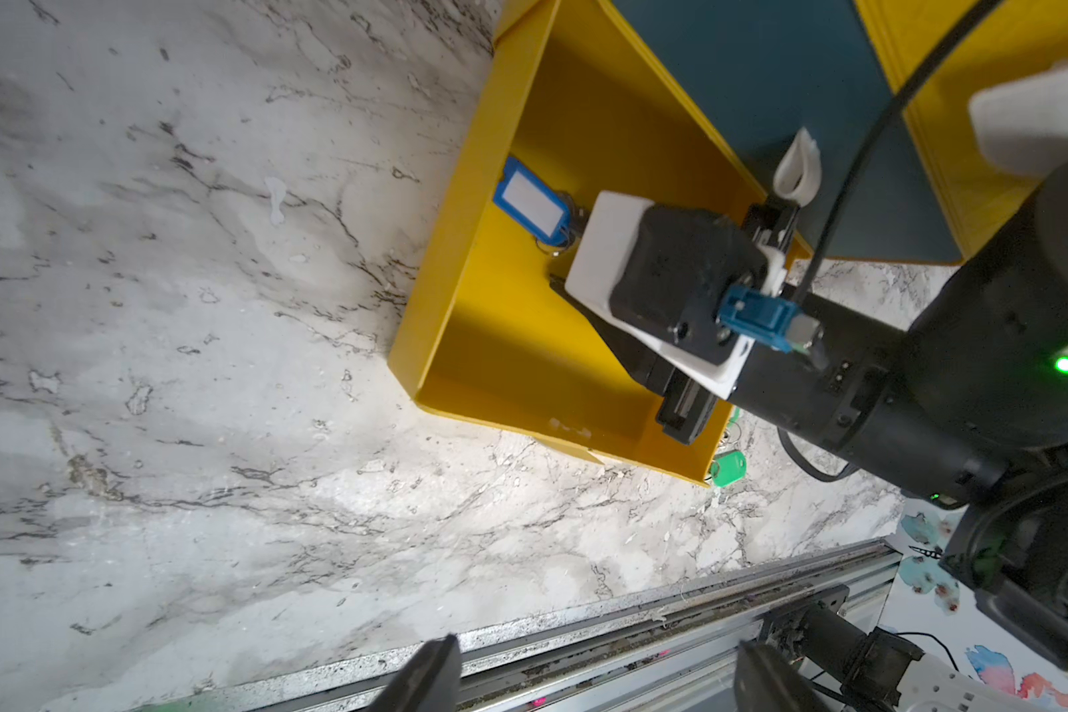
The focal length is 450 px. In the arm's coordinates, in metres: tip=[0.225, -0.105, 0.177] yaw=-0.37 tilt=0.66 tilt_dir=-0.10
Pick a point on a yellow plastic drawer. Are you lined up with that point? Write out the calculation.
Yellow plastic drawer: at (498, 358)
Where the gripper would land if lowered vertically: (396, 428)
Error right in the picture ≈ 0.055 m
Error up in the picture ≈ 0.027 m
Picture right, in the arm's axes = (cos(yaw), sin(yaw)) = (cos(-0.37), sin(-0.37)) = (0.932, -0.362)
Picture up, in the arm's axes = (-sin(yaw), cos(yaw)) = (0.362, 0.932)
Move = error right * picture right + error up * picture up = 0.055 * (0.932, -0.362) + 0.027 * (0.362, 0.932) = (0.061, 0.005) m
Goal = tip + move = (0.225, -0.105) + (0.061, 0.005) = (0.286, -0.100) m
Distance to move = sqrt(0.061^2 + 0.005^2) = 0.061 m
Lined up (within 0.02 m)? 0.061 >= 0.02, so no
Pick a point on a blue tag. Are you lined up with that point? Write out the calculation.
Blue tag: at (524, 197)
Where the gripper would land if lowered vertically: (396, 428)
Error right in the picture ≈ 0.048 m
Error up in the picture ≈ 0.097 m
Picture right, in the arm's axes = (cos(yaw), sin(yaw)) = (cos(-0.37), sin(-0.37)) = (0.932, -0.362)
Picture up, in the arm's axes = (-sin(yaw), cos(yaw)) = (0.362, 0.932)
Move = error right * picture right + error up * picture up = 0.048 * (0.932, -0.362) + 0.097 * (0.362, 0.932) = (0.080, 0.073) m
Goal = tip + move = (0.225, -0.105) + (0.080, 0.073) = (0.305, -0.032) m
Distance to move = sqrt(0.080^2 + 0.073^2) = 0.108 m
Lined up (within 0.02 m)? 0.108 >= 0.02, so no
